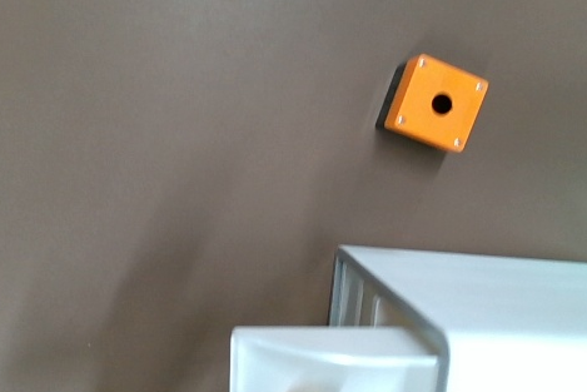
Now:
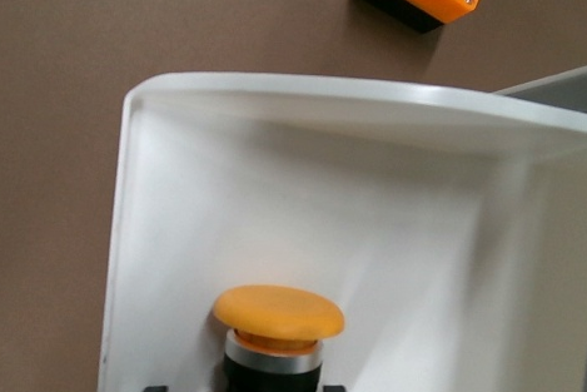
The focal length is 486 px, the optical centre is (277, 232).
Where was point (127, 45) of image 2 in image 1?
[225, 182]
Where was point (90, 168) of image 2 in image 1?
[205, 261]
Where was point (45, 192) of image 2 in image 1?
[179, 277]
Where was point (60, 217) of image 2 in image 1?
[188, 291]
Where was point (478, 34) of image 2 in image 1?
[479, 143]
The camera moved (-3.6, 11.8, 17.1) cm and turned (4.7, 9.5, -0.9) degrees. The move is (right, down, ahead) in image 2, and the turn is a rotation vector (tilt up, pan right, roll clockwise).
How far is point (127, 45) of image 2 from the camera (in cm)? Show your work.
Match in image 1: (225, 182)
Lens distortion: small
With the camera's turn undone = (225, 182) rotated by (-4.7, -9.5, 0.9) degrees = (142, 220)
Disparity in y = 220 - 45 = 175 px
Pixels from centre = 220 - 232 = -12 px
Depth = (focal length * move down - pixels from centre * move ahead) / disparity = (486 * 11.8 - (-12) * 17.1) / 175 = (5734.8 - (-205.2)) / 175 = 5940 / 175 = 33.9 cm
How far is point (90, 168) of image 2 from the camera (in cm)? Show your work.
Match in image 1: (205, 261)
Lens distortion: small
With the camera's turn undone = (205, 261) rotated by (-4.7, -9.5, 0.9) degrees = (118, 302)
Disparity in y = 302 - 168 = 134 px
Pixels from centre = 302 - 232 = 70 px
Depth = (focal length * move down - pixels from centre * move ahead) / disparity = (486 * 11.8 - 70 * 17.1) / 134 = (5734.8 - 1197) / 134 = 4537.8 / 134 = 33.9 cm
